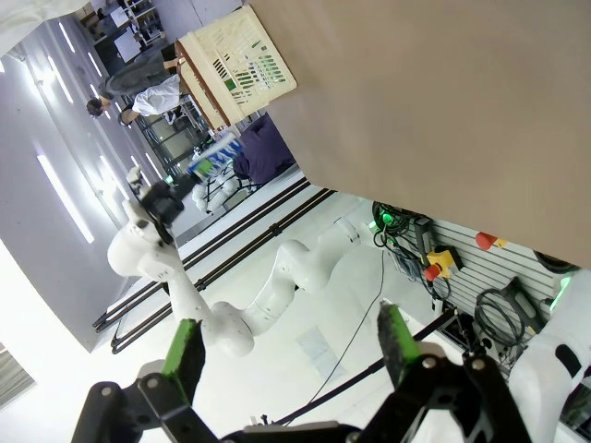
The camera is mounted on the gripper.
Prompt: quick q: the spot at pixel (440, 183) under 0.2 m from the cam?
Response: No.

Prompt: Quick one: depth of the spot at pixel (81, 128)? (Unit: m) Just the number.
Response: 4.52

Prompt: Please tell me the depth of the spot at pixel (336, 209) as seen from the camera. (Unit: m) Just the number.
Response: 1.76

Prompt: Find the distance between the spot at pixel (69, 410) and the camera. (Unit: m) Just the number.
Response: 1.52

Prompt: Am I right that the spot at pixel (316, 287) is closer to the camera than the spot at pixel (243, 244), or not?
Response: Yes.

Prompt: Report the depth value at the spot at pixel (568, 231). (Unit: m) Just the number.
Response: 0.31

